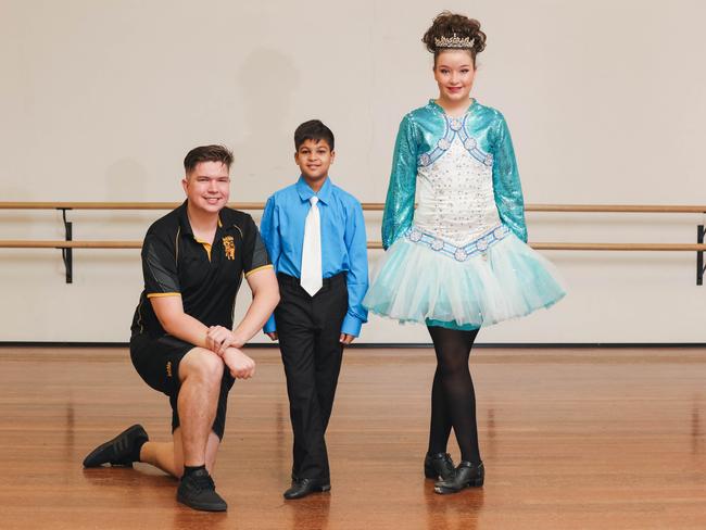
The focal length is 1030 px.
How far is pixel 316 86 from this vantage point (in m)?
5.82

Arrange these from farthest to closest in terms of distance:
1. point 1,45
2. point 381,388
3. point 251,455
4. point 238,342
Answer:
point 1,45, point 381,388, point 251,455, point 238,342

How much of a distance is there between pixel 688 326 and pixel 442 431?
3.40 metres

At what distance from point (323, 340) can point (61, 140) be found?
3.41m

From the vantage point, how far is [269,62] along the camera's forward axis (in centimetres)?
581

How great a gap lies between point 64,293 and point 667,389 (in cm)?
333

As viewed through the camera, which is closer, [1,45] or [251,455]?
[251,455]

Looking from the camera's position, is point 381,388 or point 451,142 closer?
point 451,142

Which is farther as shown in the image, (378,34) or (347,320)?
(378,34)

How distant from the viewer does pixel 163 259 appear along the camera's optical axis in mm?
2805

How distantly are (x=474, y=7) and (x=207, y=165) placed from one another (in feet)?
11.1

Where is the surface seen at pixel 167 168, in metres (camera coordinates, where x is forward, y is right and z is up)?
(5.84, -1.05, 0.55)

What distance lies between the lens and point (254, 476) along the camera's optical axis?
9.91 ft

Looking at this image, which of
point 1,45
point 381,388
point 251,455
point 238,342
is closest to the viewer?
point 238,342

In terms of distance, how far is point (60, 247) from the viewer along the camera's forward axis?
18.3 feet

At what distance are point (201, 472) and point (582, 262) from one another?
370cm

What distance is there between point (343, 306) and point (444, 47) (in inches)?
30.9

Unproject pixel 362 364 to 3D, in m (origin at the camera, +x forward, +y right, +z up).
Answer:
(5.32, 0.05, -0.51)

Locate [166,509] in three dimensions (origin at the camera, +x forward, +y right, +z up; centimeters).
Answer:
(266, -48, -63)

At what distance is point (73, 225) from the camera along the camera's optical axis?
19.1 feet

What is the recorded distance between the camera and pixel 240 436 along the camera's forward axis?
11.7 feet

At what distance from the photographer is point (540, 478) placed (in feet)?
9.79

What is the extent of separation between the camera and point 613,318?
594 centimetres
